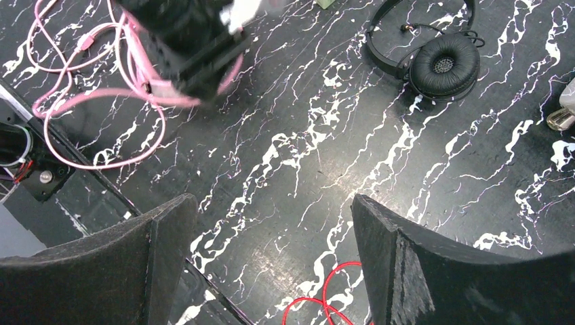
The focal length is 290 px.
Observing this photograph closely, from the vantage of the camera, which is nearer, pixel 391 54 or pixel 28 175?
pixel 391 54

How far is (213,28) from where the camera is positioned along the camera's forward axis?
11.63 inches

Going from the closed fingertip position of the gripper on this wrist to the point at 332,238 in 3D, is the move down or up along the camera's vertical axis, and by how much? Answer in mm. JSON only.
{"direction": "down", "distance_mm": 76}

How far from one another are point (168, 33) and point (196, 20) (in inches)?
1.15

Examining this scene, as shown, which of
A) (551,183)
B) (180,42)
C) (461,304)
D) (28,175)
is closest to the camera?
(461,304)

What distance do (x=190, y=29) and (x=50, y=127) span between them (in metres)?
0.354

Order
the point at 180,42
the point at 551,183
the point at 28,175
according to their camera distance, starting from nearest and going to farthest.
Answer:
the point at 180,42, the point at 551,183, the point at 28,175

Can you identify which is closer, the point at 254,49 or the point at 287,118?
the point at 287,118

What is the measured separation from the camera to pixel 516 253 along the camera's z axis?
0.348m

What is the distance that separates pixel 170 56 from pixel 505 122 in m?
0.416

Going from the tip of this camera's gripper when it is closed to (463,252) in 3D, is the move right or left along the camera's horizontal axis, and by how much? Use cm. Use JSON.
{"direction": "right", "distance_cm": 5.2}

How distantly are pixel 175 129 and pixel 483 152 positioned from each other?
424 millimetres

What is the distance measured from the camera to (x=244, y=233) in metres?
0.393

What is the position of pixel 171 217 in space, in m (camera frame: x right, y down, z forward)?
(-0.047, 0.021, 0.118)

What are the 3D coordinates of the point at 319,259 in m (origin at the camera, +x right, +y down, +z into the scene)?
(0.040, 0.120, 0.375)

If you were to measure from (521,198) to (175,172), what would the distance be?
0.456 m

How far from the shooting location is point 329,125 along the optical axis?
40.6 centimetres

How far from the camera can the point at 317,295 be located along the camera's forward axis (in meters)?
0.367

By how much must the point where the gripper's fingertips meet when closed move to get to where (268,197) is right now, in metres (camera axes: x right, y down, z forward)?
(-0.019, 0.025, 0.249)

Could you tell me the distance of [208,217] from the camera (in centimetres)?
40.3

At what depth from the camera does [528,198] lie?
35.8 cm

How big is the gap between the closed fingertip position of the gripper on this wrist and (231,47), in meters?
0.224

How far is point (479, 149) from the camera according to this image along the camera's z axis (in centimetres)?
37.6

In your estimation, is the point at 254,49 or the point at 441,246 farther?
the point at 254,49

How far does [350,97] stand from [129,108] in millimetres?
336

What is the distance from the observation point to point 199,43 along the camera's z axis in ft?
0.957

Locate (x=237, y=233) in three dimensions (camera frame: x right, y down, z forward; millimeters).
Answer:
(-68, 91, 394)
